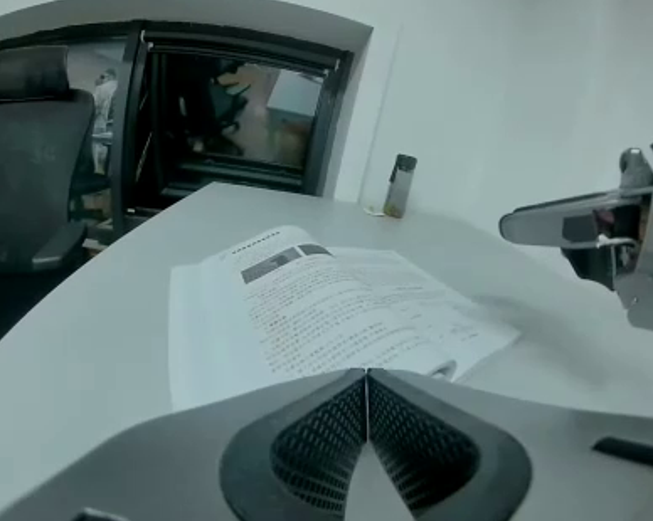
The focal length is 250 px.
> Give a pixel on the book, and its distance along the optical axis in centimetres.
(330, 305), 20.0 cm
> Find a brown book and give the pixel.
no brown book in view
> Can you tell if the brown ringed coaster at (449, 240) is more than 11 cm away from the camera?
not visible
